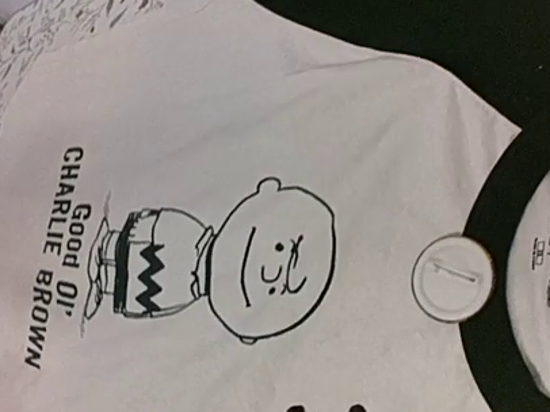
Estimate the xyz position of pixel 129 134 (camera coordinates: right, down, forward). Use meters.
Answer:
(-0.124, -0.059, 0.378)

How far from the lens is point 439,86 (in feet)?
0.809

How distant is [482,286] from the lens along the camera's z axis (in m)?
0.205

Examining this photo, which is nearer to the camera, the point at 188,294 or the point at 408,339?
the point at 408,339

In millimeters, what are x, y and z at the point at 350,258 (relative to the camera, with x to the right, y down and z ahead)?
(40, 28, 247)

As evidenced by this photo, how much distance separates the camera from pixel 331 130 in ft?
0.904

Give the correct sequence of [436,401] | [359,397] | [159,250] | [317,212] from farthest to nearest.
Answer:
[159,250] > [317,212] > [359,397] > [436,401]

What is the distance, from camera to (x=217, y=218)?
11.89 inches

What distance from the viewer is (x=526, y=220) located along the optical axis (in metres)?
0.204

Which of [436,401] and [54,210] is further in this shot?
[54,210]

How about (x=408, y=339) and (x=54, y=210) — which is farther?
(x=54, y=210)

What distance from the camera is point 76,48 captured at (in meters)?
0.489

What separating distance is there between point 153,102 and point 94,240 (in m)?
0.125

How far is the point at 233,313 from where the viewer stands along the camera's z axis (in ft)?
0.900

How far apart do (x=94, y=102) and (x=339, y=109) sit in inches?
10.58

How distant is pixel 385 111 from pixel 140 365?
0.233m

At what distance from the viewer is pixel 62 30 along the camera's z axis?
0.535 metres

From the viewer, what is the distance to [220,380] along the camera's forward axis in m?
0.266

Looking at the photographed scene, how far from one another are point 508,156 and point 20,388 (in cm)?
44.0

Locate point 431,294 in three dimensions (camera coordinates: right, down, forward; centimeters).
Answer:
(7.7, 4.5, 21.8)

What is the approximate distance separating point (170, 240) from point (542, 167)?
0.787 feet

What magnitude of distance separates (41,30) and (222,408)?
58.0cm

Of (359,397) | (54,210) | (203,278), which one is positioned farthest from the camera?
(54,210)
